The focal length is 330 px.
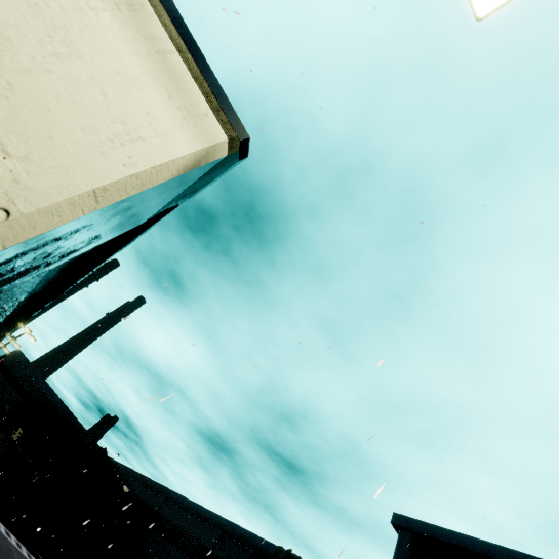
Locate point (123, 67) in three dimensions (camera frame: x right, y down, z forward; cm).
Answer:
(-54, -73, 106)

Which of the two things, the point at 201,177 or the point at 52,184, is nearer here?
the point at 52,184

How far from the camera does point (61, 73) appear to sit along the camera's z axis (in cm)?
92

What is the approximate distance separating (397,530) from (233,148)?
96.5 ft

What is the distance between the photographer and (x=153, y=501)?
38839 millimetres

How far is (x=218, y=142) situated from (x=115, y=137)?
428mm

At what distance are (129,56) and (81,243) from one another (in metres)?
0.78

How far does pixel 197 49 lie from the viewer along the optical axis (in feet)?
4.12

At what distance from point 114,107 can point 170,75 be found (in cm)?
31

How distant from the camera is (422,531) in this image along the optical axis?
22.2 m

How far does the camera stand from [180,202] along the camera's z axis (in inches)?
68.0

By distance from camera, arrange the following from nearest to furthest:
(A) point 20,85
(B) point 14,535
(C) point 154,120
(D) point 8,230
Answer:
(D) point 8,230 < (A) point 20,85 < (C) point 154,120 < (B) point 14,535

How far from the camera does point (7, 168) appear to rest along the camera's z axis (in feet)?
2.57

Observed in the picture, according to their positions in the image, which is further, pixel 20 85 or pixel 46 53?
pixel 46 53

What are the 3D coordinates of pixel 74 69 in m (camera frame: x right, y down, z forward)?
(-0.63, -0.65, 0.95)

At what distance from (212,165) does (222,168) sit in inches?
1.7

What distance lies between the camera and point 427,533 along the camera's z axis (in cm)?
2194

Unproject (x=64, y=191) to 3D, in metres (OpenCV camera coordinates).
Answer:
(-0.59, -0.25, 0.87)

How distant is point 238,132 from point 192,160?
0.25 m

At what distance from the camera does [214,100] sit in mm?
1278

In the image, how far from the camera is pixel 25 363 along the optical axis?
47952 mm

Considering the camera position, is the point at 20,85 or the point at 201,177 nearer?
the point at 20,85

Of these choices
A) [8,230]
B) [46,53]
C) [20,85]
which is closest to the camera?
[8,230]
